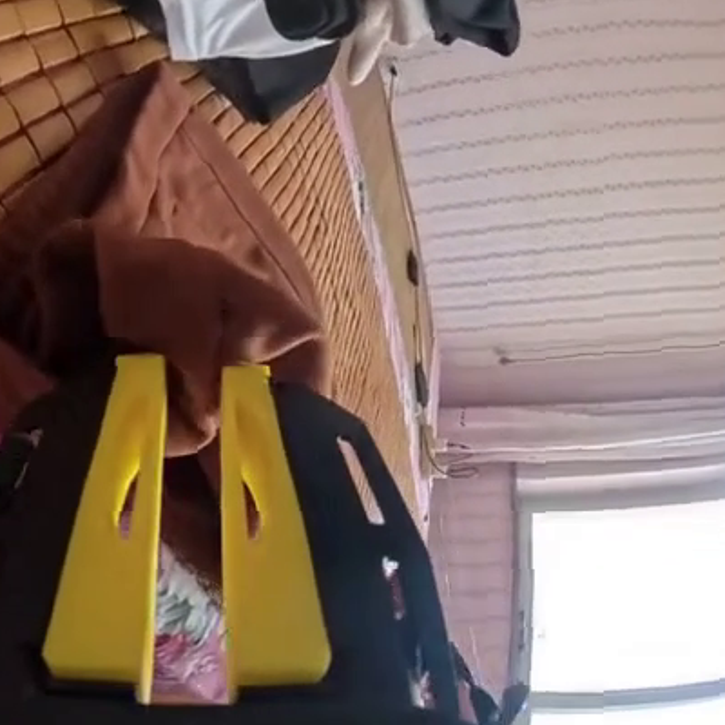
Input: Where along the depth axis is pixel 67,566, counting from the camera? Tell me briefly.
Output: Close to 0.06 m.
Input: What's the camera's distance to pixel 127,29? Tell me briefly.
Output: 0.34 m from the camera.
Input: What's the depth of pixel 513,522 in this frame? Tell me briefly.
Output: I'd estimate 2.81 m.
